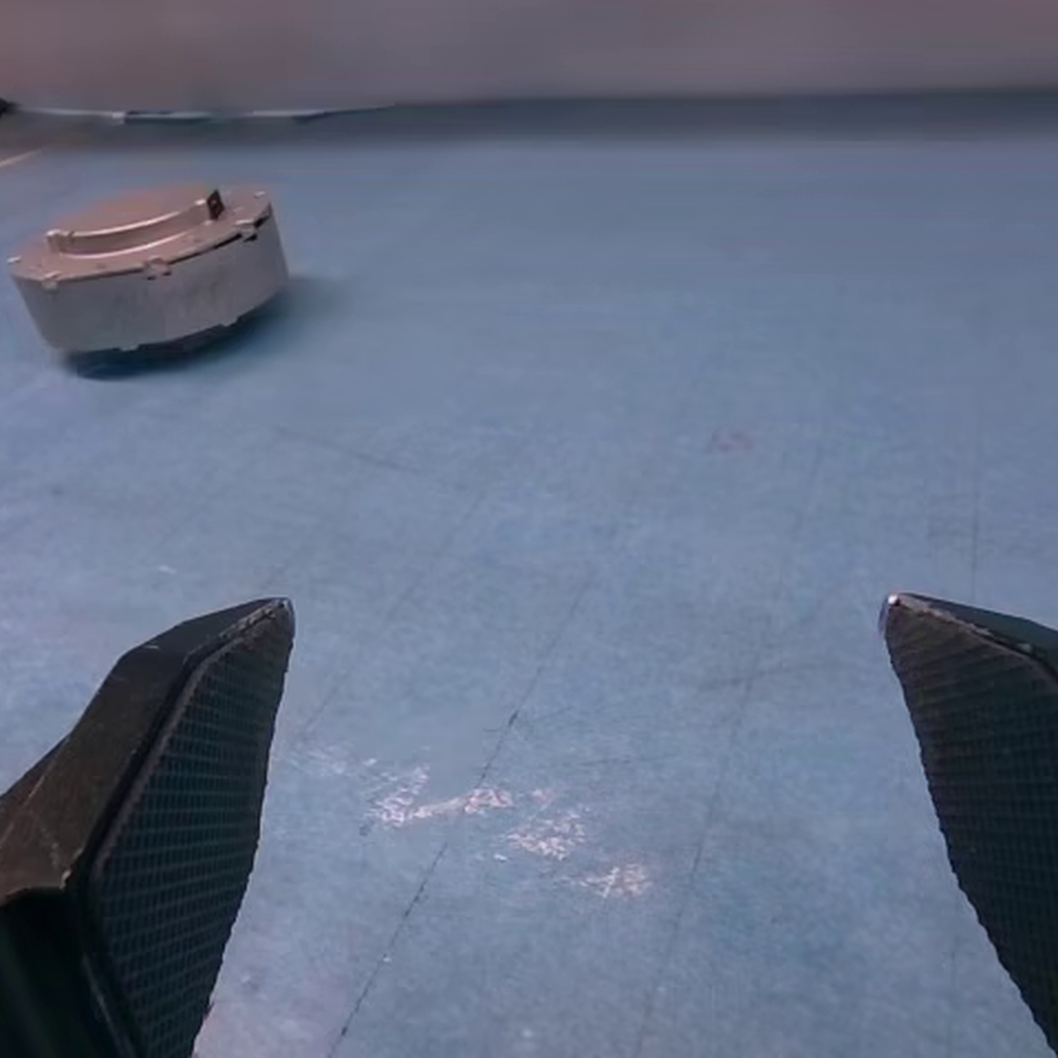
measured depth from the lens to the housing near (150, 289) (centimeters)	31.0
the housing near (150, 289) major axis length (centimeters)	9.6
